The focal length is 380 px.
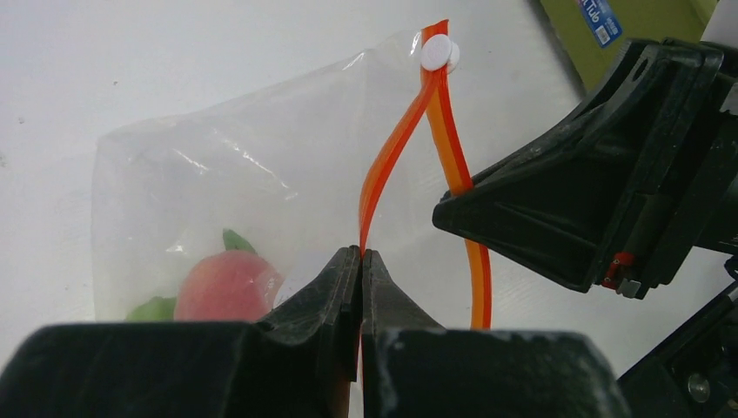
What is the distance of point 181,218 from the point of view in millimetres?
322

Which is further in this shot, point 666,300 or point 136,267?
point 666,300

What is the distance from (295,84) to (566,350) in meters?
0.385

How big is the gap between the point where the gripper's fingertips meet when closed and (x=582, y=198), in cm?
9.3

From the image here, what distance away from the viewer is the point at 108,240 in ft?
0.989

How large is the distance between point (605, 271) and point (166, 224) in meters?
0.317

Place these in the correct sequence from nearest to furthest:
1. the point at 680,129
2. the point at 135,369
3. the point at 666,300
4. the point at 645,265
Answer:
the point at 135,369 → the point at 680,129 → the point at 645,265 → the point at 666,300

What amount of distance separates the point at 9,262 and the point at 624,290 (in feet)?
1.309

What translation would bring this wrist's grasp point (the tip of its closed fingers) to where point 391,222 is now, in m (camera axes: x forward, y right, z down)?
(0.221, 0.021, -0.008)

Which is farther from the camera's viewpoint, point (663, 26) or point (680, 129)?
point (663, 26)

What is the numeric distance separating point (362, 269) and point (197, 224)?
0.253 metres

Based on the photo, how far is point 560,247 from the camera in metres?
0.168

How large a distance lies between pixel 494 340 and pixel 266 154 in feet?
1.132

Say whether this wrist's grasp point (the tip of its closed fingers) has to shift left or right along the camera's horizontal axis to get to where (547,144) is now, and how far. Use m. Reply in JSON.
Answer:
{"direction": "right", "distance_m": 0.079}

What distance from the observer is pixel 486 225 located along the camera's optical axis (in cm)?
18.0

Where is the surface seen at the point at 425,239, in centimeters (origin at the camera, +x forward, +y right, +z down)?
(37.6, 5.0, 2.5)

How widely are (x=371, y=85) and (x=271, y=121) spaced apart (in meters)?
0.113

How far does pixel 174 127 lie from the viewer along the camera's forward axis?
1.104 feet

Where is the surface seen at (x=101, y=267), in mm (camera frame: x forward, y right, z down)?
(296, -216, 43)

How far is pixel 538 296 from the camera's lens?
0.397 metres

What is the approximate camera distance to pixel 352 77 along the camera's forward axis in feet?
1.308

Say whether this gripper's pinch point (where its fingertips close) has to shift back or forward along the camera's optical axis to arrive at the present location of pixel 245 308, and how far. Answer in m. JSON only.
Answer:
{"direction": "forward", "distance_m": 0.158}

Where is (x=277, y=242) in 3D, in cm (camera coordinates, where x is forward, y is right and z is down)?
(33.7, -8.7, 2.6)

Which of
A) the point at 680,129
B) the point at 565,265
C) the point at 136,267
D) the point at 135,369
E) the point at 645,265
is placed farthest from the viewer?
the point at 136,267

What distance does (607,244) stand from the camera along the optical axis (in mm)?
153

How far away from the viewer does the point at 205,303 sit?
0.305 m
